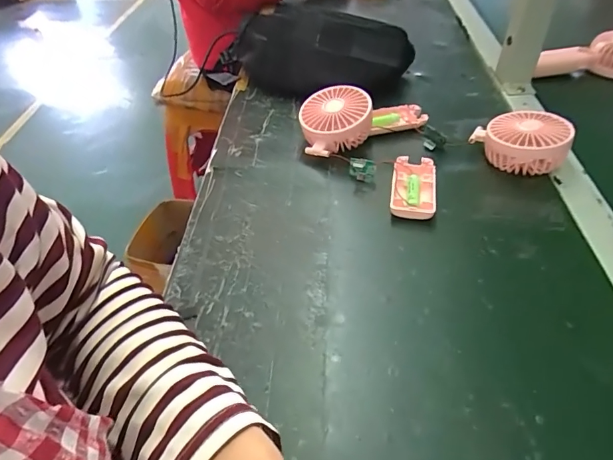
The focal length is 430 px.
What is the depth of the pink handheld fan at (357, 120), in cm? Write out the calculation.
Opposite edges: (304, 152), (425, 113)
True size ≈ 16.4 cm
Apparent size = √((425 - 304)² + (152 - 113)²) = 127 px
Depth = focal length · true size / apparent size = 430 · 16.4 / 127 = 55.5 cm
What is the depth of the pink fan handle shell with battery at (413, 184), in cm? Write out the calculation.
Opposite edges: (407, 155), (407, 218)
True size ≈ 6.9 cm
Apparent size = 218 - 155 = 63 px
Depth = focal length · true size / apparent size = 430 · 6.9 / 63 = 47.1 cm
